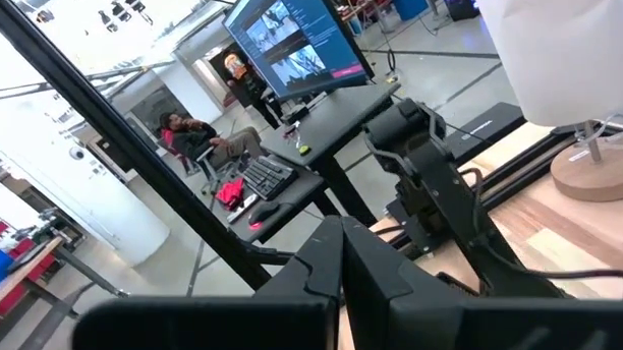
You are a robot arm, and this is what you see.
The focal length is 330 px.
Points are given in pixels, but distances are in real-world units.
Q1. Report the point-to-point distance between the spot at column 32, row 233 and the spot at column 398, row 20. Reply in plain English.
A1. Around 685 centimetres.

Q2. Looking at this photo, is the spot at column 411, row 130 farther from the camera than the spot at column 32, row 233?
A2. no

Q3. Tell me: the spot at column 398, row 20 or the spot at column 269, row 184, which is nearer the camera? Reply in plain English.
A3. The nearer one is the spot at column 269, row 184.

Q4. Depth check: which is nearer the camera, the spot at column 274, row 213 or the spot at column 162, row 258? Reply in plain English.
A4. The spot at column 274, row 213 is closest.

Q5. If I'm looking through this camera, how far away is the spot at column 565, row 107? Reply in plain English.
A5. About 50 centimetres.

Q6. If you measured straight from the spot at column 411, row 130 to the spot at column 162, row 258 with a ruler, what would you get? Reply in plain English.
A6. That's roughly 426 centimetres.

